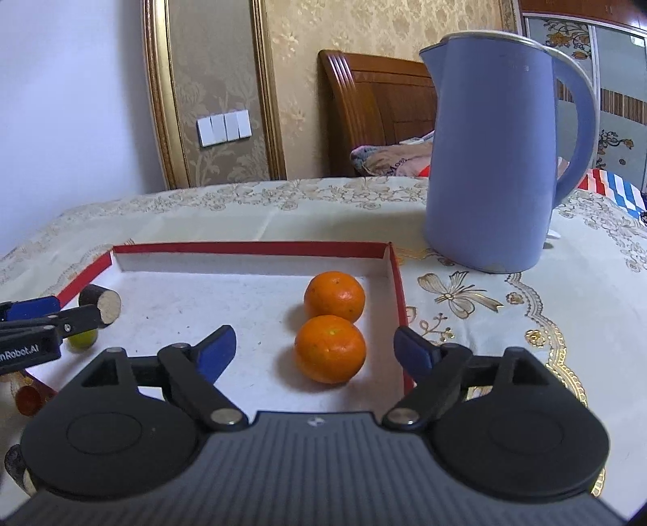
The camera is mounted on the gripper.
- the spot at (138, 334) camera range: 22.7 cm
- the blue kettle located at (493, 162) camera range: 22.8 cm
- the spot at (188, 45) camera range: 70.4 cm
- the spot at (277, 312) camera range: 24.1 cm
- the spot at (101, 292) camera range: 23.0 cm
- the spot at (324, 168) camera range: 120.8 cm
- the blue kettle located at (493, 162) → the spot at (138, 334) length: 35.3 cm
